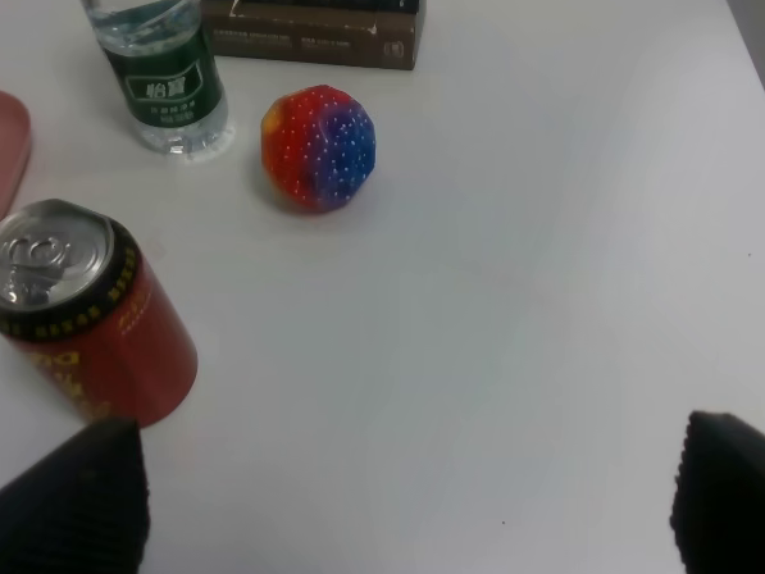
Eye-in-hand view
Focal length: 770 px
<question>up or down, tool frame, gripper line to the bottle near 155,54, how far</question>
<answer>Should be 2.3 centimetres up.</answer>
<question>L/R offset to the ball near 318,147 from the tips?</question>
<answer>That's 4.6 centimetres to the left.</answer>
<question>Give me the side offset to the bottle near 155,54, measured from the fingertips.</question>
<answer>Approximately 13.7 centimetres to the left.</answer>
